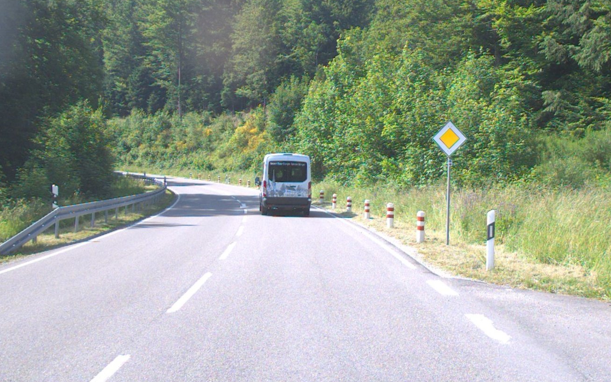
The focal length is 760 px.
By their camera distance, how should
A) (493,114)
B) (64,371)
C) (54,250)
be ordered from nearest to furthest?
1. (64,371)
2. (54,250)
3. (493,114)

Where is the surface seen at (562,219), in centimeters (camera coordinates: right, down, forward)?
(505, 54, 1462)

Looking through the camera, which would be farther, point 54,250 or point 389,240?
point 389,240

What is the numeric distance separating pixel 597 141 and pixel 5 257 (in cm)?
2126

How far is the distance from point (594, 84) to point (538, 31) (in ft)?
20.8

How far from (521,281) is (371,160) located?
30.6 meters

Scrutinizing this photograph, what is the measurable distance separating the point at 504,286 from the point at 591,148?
18832 mm

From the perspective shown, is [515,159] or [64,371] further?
[515,159]

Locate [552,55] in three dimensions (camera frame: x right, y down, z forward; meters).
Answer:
(13.12, -6.88, 39.49)

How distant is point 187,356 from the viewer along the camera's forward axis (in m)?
6.75

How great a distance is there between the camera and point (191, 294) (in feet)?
34.0

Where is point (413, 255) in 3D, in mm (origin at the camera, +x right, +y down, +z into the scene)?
(2173, 1232, 15212)

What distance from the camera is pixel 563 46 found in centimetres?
3898

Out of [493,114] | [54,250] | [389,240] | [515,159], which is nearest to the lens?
[54,250]

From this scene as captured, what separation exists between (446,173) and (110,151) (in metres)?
33.6

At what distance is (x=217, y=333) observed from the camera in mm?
7739

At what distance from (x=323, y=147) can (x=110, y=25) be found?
752 inches

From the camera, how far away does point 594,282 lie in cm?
1147

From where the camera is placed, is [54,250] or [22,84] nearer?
[54,250]

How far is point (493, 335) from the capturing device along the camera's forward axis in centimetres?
739

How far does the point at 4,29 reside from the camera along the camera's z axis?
43.7 m

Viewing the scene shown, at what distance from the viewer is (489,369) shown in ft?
20.2

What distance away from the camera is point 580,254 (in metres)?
13.4
